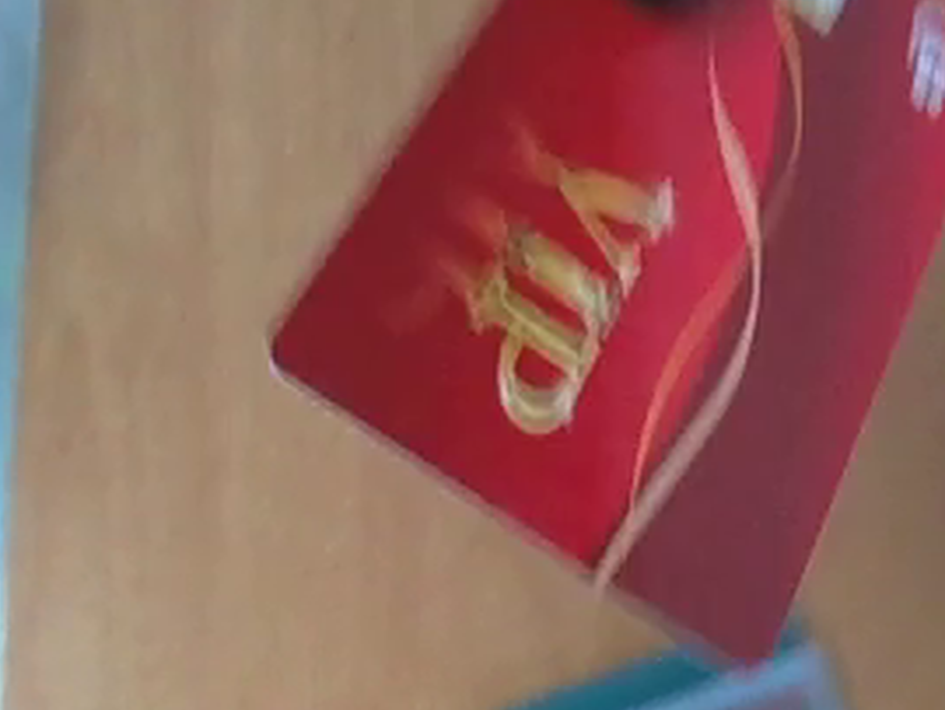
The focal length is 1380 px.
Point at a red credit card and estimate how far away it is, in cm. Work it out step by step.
Pixel: (621, 285)
Opposite edges: (452, 70), (890, 353)
Size in the image = sqrt((890 - 452)^2 + (353 - 70)^2) = 521 px
Actual size ≈ 5.4 cm
Depth = focal length * actual size / size in the image = 1380 * 5.4 / 521 = 14.3 cm
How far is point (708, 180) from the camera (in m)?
0.138
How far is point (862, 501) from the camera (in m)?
0.462
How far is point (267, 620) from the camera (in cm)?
40.9
